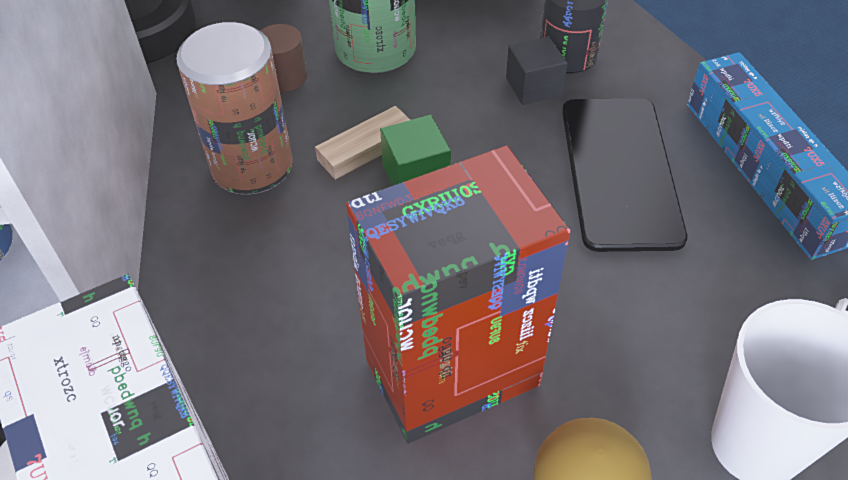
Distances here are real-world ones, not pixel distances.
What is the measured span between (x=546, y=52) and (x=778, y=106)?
0.190 meters

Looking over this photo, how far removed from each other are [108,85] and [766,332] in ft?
1.528

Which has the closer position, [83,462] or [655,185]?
[83,462]

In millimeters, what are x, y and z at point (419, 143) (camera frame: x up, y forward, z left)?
(74, 647, 3)

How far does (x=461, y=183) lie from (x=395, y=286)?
75 millimetres

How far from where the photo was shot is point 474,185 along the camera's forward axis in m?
0.453

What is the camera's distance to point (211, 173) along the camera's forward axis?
2.215ft

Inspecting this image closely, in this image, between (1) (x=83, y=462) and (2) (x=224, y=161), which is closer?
(1) (x=83, y=462)

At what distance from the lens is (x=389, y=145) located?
646 millimetres

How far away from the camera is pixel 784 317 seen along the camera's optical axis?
486mm

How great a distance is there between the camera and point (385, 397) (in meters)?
0.557

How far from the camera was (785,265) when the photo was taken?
2.045ft

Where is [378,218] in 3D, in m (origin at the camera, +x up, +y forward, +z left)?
(0.011, 0.440, 0.024)

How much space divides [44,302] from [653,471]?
1.401 ft

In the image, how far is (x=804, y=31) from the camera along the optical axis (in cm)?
196.0

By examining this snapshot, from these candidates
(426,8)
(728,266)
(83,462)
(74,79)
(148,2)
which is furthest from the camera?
(426,8)

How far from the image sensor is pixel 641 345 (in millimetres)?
583
